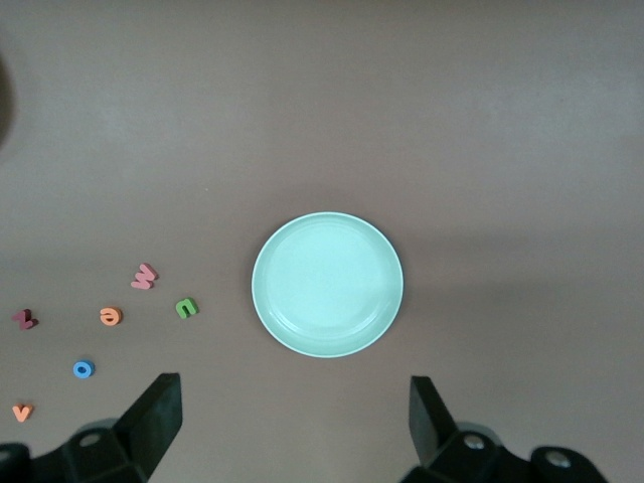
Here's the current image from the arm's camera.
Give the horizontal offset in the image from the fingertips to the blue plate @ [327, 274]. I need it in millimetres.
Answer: Just about 18 millimetres right.
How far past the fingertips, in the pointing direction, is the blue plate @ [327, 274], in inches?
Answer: About 14.4 inches, forward only.
